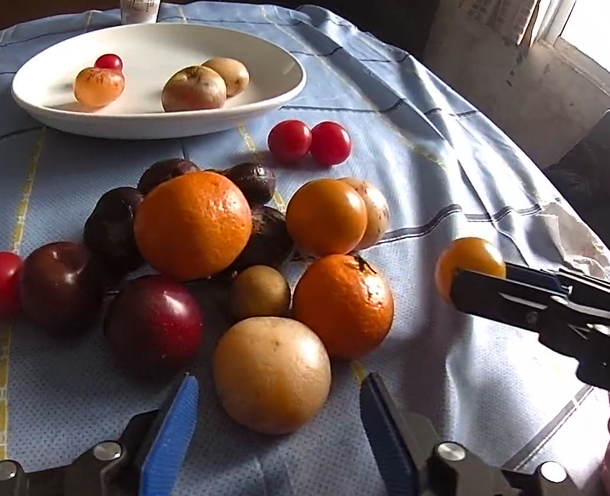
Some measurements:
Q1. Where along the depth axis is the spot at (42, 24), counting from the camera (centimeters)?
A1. 40.1 cm

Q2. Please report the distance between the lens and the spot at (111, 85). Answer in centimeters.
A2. 22.4 cm

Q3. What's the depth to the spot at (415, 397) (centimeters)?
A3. 15.0 cm

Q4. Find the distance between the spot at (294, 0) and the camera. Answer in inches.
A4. 88.6 in

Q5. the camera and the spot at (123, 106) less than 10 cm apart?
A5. no

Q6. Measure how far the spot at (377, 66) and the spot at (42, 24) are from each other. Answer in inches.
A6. 21.5 in

